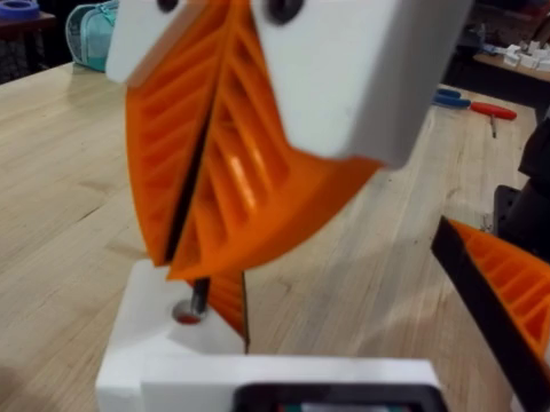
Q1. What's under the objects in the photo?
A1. A light wooden tabletop.

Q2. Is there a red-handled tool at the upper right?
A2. Yes, a tool with a red handle lies at the upper right.

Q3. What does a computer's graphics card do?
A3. It processes and produces the images shown on a display.

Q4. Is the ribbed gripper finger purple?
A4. No, it's orange.

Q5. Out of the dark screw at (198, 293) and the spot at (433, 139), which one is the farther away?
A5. the spot at (433, 139)

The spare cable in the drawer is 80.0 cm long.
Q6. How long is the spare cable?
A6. The spare cable is 80.0 cm long.

